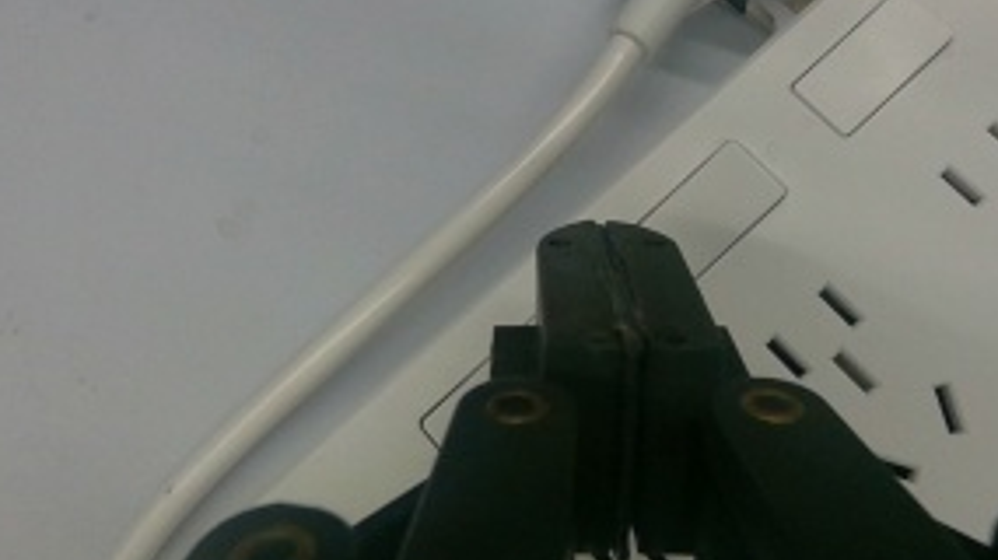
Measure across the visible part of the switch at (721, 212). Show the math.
Physical span ≈ 1.3 cm
Edge pixels: (689, 180), (741, 232)
Span in pixels = √((741 - 689)² + (232 - 180)²) = 74 px
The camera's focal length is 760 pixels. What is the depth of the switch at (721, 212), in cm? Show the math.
Distance = focal length × physical span / span in pixels = 760 × 1.3 / 74 = 13.4 cm
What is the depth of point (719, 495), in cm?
7.1
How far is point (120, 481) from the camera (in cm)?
15.0
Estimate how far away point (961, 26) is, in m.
0.14
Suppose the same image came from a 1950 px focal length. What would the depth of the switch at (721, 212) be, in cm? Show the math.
Distance = focal length × physical span / span in pixels = 1950 × 1.3 / 74 = 34.3 cm
